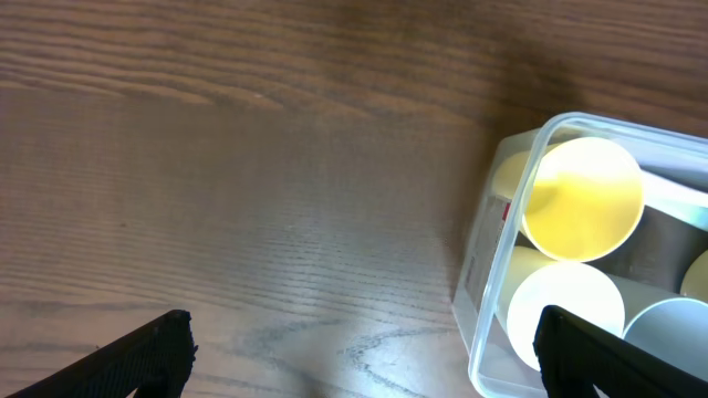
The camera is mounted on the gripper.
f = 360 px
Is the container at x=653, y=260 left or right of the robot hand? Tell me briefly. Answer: For the container, it's right.
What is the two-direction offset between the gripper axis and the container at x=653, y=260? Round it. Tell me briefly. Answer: It's 26 cm to the right and 11 cm down.
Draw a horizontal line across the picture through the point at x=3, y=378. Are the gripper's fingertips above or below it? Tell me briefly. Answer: In the picture, the gripper's fingertips are above the point at x=3, y=378.
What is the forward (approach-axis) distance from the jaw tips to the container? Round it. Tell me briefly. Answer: The container is 19 cm ahead.
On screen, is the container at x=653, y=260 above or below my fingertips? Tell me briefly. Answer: In the frame, the container at x=653, y=260 is above the fingertips.
